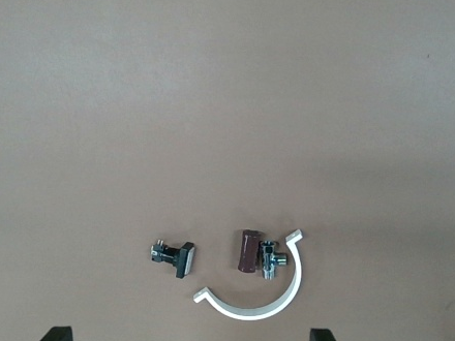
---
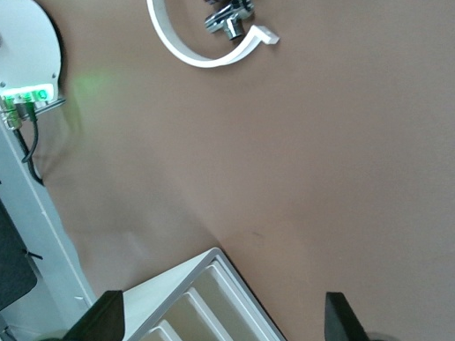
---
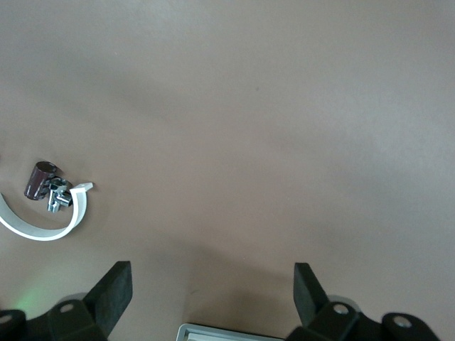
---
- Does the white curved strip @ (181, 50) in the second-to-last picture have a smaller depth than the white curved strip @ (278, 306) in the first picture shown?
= Yes.
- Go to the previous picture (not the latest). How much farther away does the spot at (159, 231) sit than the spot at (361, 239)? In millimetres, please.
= 199
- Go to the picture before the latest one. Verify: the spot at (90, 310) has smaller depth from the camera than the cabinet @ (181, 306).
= Yes.
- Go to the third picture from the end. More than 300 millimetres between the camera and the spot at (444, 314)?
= Yes.
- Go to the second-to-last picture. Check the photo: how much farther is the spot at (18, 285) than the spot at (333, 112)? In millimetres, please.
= 2308
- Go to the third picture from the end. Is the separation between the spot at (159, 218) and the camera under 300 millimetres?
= No.
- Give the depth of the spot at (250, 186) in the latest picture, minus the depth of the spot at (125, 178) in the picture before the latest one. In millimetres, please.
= -173
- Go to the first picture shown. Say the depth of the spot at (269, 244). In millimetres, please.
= 610
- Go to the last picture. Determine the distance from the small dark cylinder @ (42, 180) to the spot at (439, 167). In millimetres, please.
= 610
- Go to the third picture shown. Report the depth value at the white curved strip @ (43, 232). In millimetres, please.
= 487
